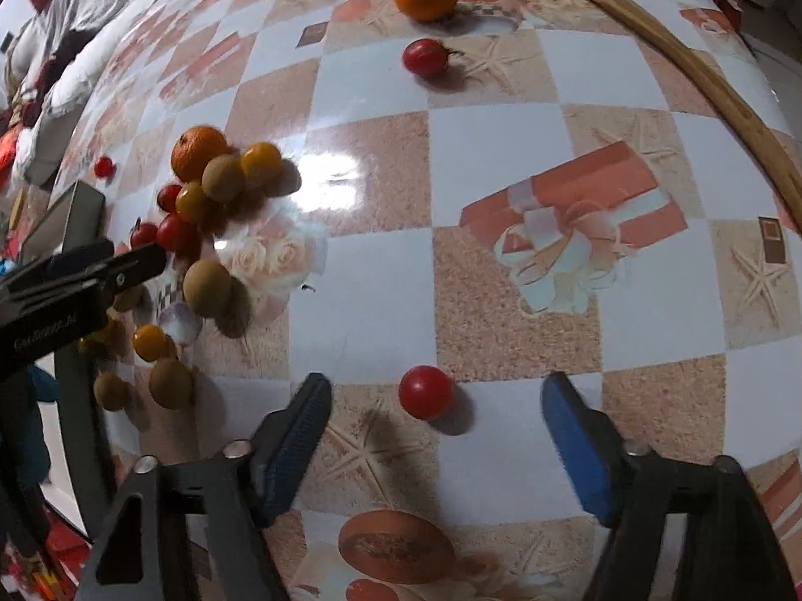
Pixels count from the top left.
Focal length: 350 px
[request] After applying np.flipud to the image, which would appear higher, the red cherry tomato at (426, 56) or the red fruit at (426, 391)?
[reply] the red fruit
[request] Turn the image a quarter turn anticlockwise: which of the red fruit at (426, 391) or the red cherry tomato at (426, 56) is then nearer the left-hand edge?
[reply] the red cherry tomato
